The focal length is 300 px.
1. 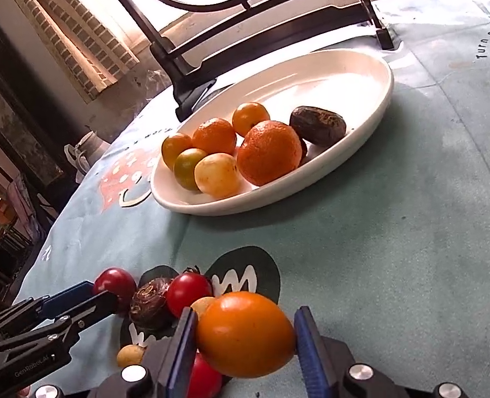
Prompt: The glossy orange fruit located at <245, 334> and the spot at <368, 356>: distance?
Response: 2.5 inches.

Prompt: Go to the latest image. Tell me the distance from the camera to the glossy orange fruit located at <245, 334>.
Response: 3.9 inches.

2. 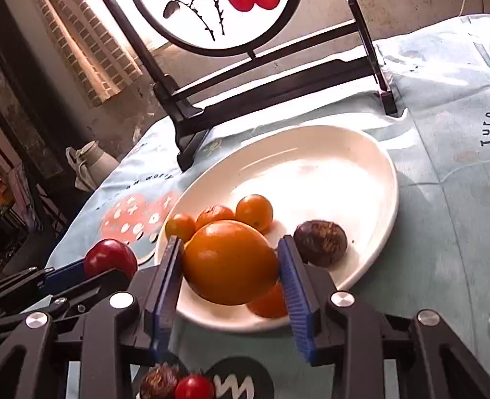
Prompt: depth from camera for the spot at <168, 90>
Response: 19.0 inches.

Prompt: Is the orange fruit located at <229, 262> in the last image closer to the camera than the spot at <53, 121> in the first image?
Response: Yes.

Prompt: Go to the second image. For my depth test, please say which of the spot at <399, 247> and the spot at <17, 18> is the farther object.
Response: The spot at <17, 18>.

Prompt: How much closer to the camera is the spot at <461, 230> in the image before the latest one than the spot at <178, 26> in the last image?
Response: 11.2 inches.

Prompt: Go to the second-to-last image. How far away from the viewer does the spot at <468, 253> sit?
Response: 4.6 inches.

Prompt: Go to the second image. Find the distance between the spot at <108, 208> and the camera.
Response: 19.6 inches.

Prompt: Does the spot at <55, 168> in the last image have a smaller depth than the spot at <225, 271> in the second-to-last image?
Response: No.

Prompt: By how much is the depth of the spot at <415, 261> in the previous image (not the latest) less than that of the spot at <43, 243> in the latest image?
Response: 55.5 inches.

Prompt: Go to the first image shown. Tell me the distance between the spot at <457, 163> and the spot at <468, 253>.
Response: 2.6 inches.

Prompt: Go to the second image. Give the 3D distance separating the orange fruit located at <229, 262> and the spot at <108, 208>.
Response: 18.1 inches.

